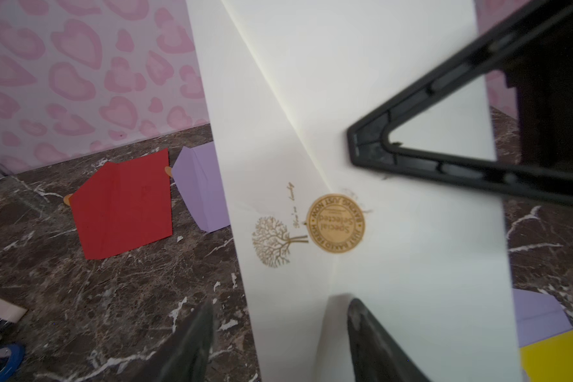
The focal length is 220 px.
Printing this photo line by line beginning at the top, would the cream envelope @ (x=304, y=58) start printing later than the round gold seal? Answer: no
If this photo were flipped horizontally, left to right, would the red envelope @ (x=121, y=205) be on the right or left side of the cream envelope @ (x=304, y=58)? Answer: right
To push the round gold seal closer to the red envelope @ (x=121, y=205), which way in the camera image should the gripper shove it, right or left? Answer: left
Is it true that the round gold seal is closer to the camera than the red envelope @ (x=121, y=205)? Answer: yes
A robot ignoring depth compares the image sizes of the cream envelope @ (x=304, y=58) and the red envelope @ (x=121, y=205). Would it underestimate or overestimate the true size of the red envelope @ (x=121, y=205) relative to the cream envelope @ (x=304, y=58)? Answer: underestimate
